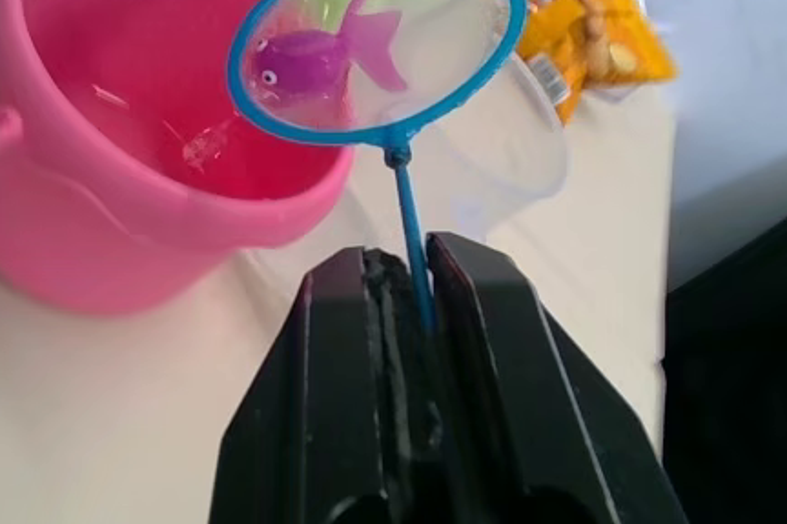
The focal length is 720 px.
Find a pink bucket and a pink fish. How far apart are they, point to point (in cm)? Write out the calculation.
Pink bucket: at (113, 173), depth ≈ 17.4 cm
Pink fish: at (296, 68), depth ≈ 18.7 cm
Difference across the image ≈ 5.2 cm
Depth difference = 18.7 - 17.4 = 1.3 cm
Total distance = √(difference across the image² + depth difference²) = √(5.2² + 1.3²) = 5.4 cm
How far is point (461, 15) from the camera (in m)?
0.18
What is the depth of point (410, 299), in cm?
8.0
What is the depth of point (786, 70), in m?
0.73
